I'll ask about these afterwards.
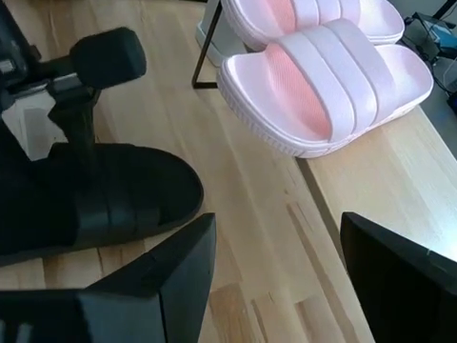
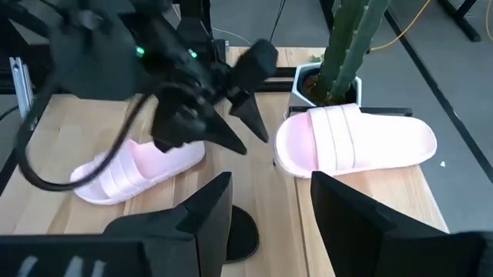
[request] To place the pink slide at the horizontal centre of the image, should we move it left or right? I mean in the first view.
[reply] Left.
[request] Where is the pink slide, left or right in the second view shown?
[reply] Right.
